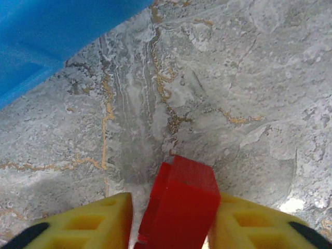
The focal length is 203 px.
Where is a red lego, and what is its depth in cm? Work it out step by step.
Location: (181, 192)
Edges: (149, 199), (213, 220)
Size in the image = sqrt((213 - 149)^2 + (220 - 199)^2) = 67 px
Real size ≈ 2.5 cm
Depth = focal length * real size / size in the image = 203 * 2.5 / 67 = 7.6 cm
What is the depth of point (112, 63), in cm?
9.7
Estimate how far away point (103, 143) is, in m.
0.104
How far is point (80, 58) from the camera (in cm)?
9.9
